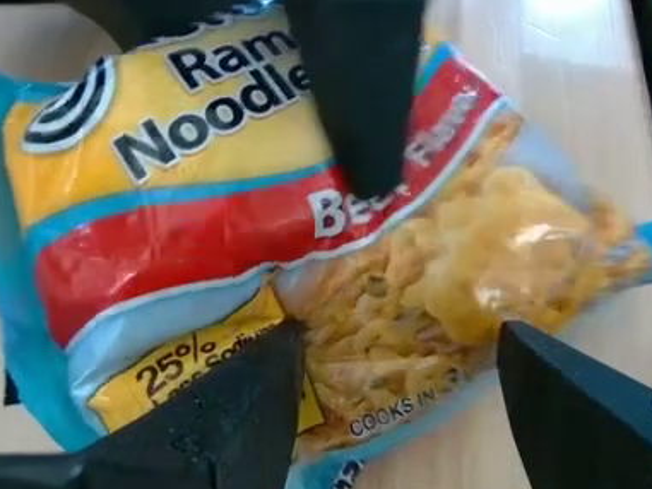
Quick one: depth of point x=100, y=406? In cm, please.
9.7 centimeters
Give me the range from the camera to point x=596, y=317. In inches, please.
5.9 inches
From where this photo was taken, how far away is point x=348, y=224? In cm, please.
10.7 centimeters
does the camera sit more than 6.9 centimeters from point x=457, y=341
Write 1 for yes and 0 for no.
1
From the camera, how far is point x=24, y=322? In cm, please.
10.9 centimeters
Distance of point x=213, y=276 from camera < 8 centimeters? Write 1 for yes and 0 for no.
0
